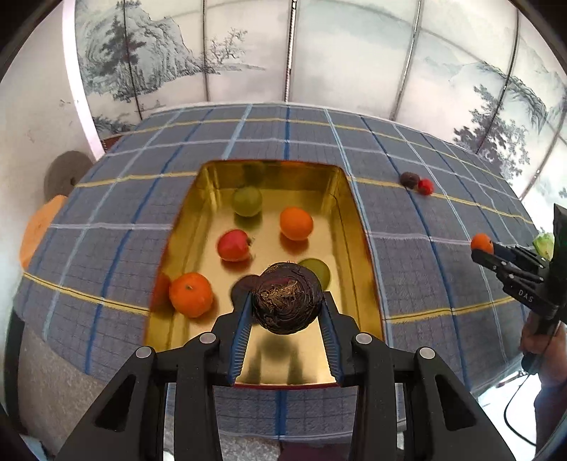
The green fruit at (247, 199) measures 3cm across.
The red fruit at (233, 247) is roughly 3cm across.
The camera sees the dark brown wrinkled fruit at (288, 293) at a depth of 11cm.
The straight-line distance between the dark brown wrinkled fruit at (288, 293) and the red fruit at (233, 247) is 11cm.
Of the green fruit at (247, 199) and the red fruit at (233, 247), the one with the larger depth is the green fruit.
